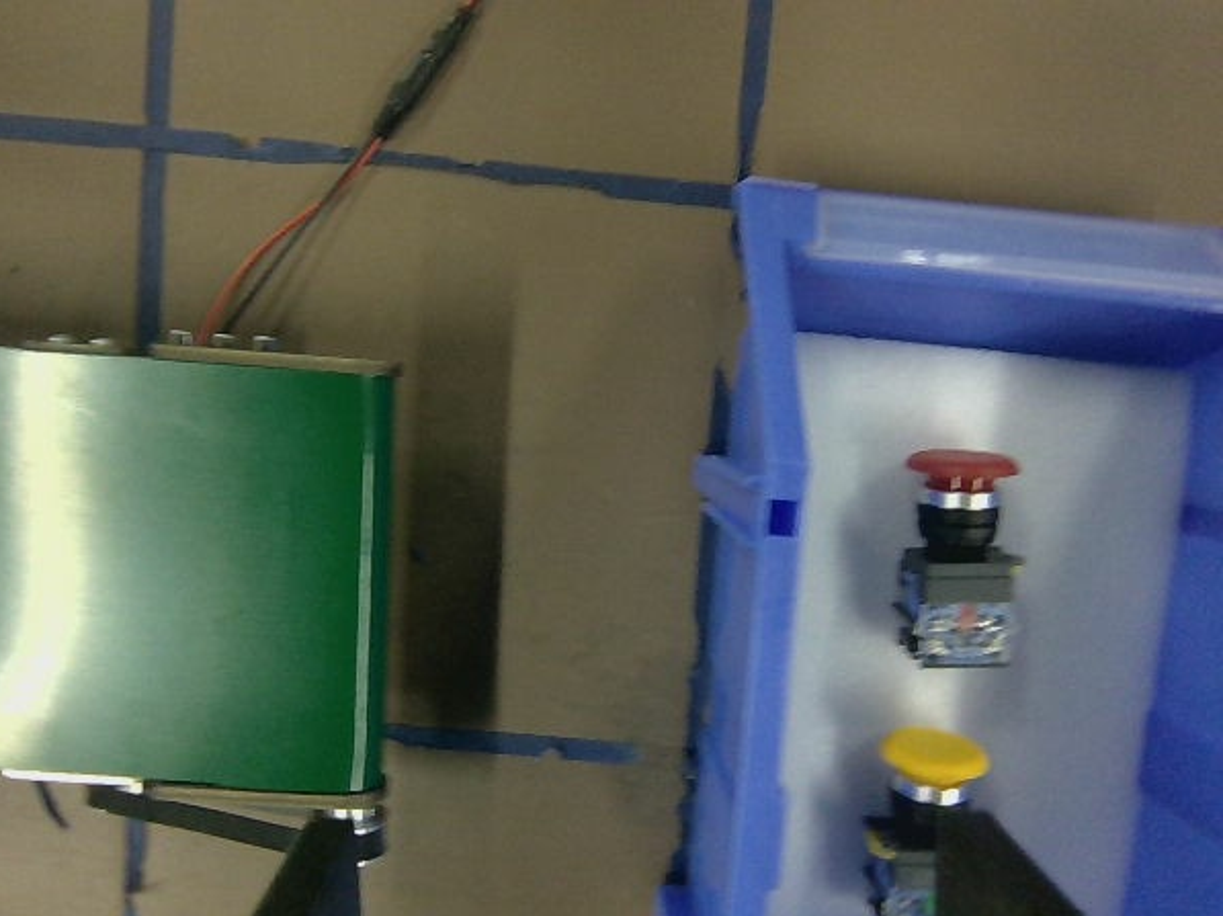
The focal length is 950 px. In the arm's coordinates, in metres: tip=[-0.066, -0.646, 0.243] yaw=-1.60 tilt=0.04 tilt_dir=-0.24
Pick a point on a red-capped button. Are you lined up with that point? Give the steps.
Red-capped button: pixel (951, 470)
Spot straight below the gripper: (598, 600)
Error right in the picture ≈ 0.130 m
Error up in the picture ≈ 0.055 m
Picture right, in the arm's axes = (cos(yaw), sin(yaw)) = (cos(-1.60), sin(-1.60)) = (-0.029, -1.000)
Picture up, in the arm's axes = (-sin(yaw), cos(yaw)) = (1.000, -0.029)
Move = error right × picture right + error up × picture up = 0.130 × (-0.029, -1.000) + 0.055 × (1.000, -0.029) = (0.051, -0.132) m
Target = tip + move = (-0.066, -0.646) + (0.051, -0.132) = (-0.015, -0.778) m
Length of the move = √(0.051² + (-0.132)²) = 0.142 m
Lined up (within 0.02 m)? 0.142 ≥ 0.02, so no
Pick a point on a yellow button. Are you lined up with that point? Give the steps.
Yellow button: pixel (939, 759)
Spot straight below the gripper: (598, 600)
Error right in the picture ≈ 0.133 m
Error up in the picture ≈ -0.061 m
Picture right, in the arm's axes = (cos(yaw), sin(yaw)) = (cos(-1.60), sin(-1.60)) = (-0.029, -1.000)
Picture up, in the arm's axes = (-sin(yaw), cos(yaw)) = (1.000, -0.029)
Move = error right × picture right + error up × picture up = 0.133 × (-0.029, -1.000) + (-0.061) × (1.000, -0.029) = (-0.065, -0.131) m
Target = tip + move = (-0.066, -0.646) + (-0.065, -0.131) = (-0.131, -0.777) m
Length of the move = √((-0.065)² + (-0.131)²) = 0.146 m
Lined up (within 0.02 m)? 0.146 ≥ 0.02, so no
